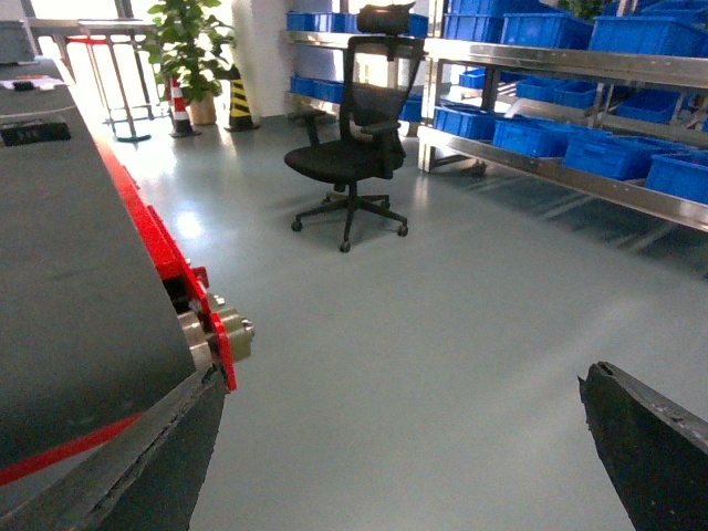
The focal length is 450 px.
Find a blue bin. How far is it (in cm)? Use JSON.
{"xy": [679, 176], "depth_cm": 193.8}
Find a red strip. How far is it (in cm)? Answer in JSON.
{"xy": [20, 469], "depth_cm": 43.8}
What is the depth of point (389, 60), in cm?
225.2
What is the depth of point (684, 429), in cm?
7.8
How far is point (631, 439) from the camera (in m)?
0.084
